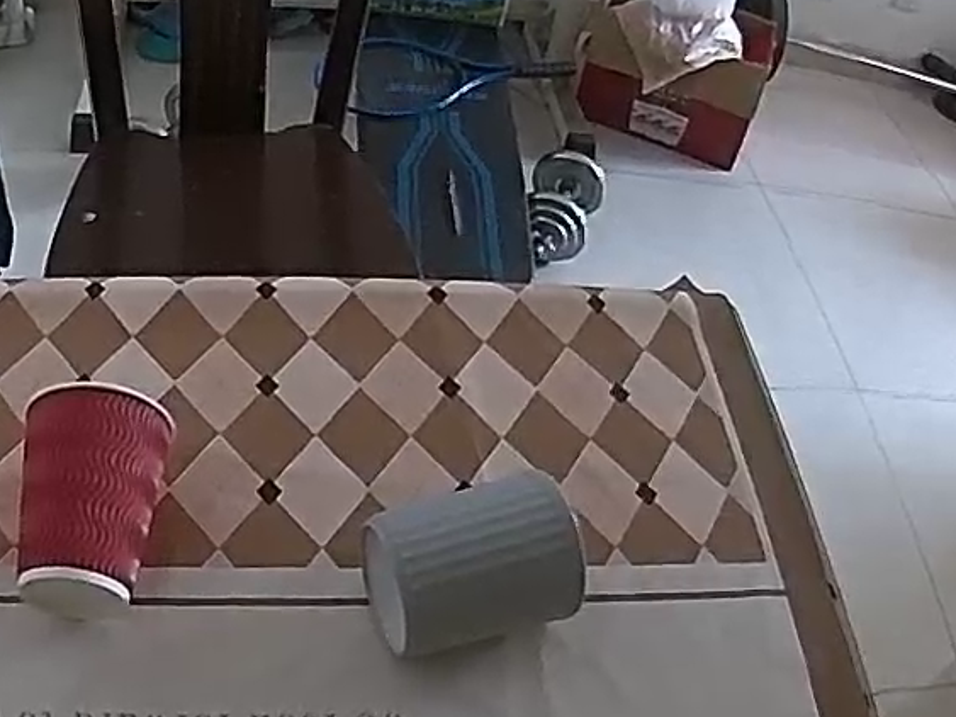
(1) will need to grip the red paper cup at <95, 439>, how wide is it
Solution: 73 millimeters.
(2) Give me the longest visible dimension of the red paper cup at <95, 439>.
Solution: 127 millimeters.
(3) how far is it the red paper cup at <95, 439> to the grey ribbed cup at <464, 568>
Solution: 208 millimeters.
